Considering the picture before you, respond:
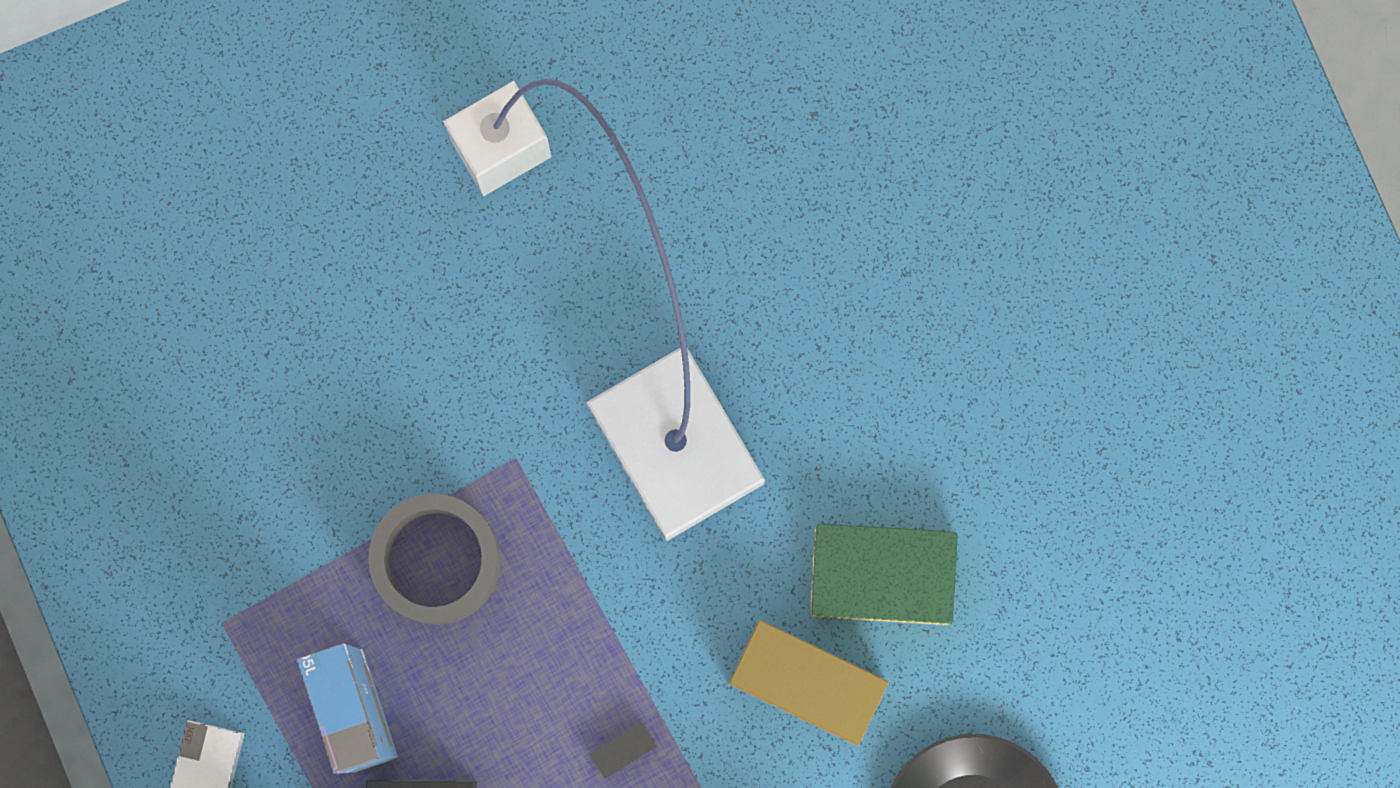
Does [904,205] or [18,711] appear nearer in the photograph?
[904,205]

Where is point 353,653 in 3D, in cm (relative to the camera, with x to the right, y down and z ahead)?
(-26.3, 19.7, 277.2)

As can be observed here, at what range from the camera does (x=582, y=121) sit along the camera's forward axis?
9.576ft

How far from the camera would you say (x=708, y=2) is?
2929mm

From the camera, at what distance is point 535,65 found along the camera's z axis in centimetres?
292.3

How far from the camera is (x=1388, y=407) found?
2.899 metres

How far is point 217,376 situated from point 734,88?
47.2 centimetres

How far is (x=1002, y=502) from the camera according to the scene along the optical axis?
2.890m

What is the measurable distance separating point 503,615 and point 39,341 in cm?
42.9

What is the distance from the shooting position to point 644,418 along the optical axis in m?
2.843

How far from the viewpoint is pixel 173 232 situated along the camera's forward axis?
9.543ft

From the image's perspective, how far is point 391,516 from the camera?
111.75 inches

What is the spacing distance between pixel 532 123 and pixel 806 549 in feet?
1.314

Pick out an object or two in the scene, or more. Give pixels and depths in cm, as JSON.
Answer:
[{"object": "sponge", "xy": [884, 574], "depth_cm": 285.2}, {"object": "box", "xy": [347, 708], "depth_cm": 269.6}]

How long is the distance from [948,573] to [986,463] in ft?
0.329

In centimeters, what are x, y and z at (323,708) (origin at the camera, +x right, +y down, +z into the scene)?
(-27.8, 23.2, 269.6)

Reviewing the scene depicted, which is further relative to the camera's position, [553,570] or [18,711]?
[18,711]
